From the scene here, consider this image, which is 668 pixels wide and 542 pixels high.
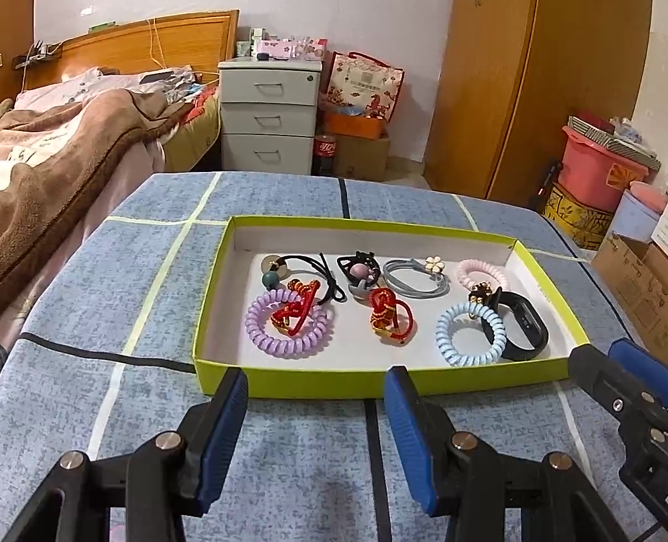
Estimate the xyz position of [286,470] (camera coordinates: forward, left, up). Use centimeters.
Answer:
(15.1, 2.3, -10.2)

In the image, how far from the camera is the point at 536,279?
0.278m

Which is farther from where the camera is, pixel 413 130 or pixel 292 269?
pixel 413 130

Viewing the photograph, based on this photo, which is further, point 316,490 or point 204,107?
point 204,107

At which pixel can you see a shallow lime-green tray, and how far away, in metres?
[209, 327], 0.197 metres

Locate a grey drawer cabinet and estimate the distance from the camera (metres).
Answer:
(267, 114), 1.225 metres

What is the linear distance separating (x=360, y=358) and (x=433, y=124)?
173.2 cm

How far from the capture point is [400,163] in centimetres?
183.1

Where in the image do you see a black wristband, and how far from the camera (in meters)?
[522, 324], 0.251 meters

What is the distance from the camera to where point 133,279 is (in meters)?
0.239

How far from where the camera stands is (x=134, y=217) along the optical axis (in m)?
0.310

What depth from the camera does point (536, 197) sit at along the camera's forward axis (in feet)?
3.375

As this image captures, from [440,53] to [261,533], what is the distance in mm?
1911

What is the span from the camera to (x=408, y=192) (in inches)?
16.52

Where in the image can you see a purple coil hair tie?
(300, 347)

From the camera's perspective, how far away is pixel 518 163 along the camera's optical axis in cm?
99.1

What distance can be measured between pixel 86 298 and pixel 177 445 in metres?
0.215

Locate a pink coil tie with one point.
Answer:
(482, 267)

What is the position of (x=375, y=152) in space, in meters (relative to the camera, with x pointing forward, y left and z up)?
(1.592, -0.207, 0.578)

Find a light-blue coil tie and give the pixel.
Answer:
[469,335]

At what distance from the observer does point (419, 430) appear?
82 mm

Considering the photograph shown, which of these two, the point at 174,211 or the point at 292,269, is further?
the point at 174,211

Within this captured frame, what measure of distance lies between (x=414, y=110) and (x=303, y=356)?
1768 mm
